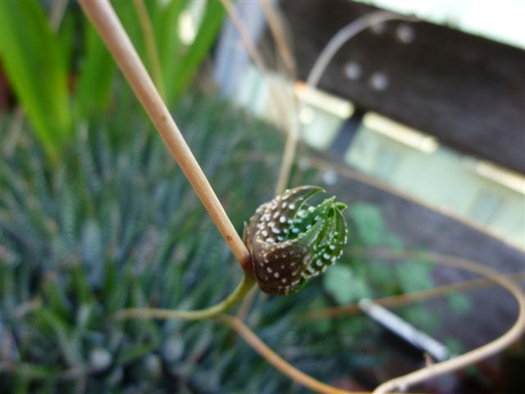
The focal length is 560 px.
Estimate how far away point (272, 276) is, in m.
0.10
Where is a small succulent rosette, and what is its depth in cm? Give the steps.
Location: (294, 239)
Opposite edges: (257, 281), (331, 197)
Apparent size = √((331 − 257)² + (281 − 197)²) = 112 px
Real size ≈ 2.1 cm
Depth = focal length × real size ÷ apparent size = 560 × 2.1 ÷ 112 = 10.5 cm
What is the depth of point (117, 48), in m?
0.09
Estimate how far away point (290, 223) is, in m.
0.11
